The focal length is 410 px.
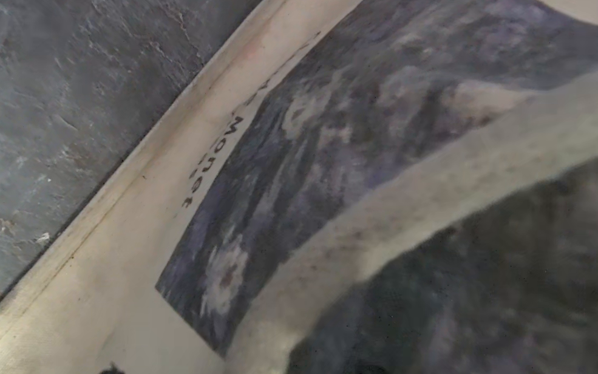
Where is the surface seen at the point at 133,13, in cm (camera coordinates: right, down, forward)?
(-8.0, -7.8, 18.3)

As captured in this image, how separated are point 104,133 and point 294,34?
0.431ft

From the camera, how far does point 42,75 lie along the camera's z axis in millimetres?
160

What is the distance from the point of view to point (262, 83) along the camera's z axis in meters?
0.245

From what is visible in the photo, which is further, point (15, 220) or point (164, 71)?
point (164, 71)

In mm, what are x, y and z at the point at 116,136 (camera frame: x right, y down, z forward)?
(-94, -24, 196)

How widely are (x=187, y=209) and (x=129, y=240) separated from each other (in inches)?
2.01

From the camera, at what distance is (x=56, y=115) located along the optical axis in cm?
16.9

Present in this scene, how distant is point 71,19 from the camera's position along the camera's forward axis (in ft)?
0.531

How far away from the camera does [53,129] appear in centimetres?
17.1

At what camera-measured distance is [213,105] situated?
235mm

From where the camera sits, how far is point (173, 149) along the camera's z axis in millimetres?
224

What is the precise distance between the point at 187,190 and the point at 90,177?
0.163 feet

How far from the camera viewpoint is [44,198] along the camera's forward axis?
0.178 m

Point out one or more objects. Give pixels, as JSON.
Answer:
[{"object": "strap", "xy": [464, 163]}]

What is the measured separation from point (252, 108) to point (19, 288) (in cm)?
14.5

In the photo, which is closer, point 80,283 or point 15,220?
point 15,220
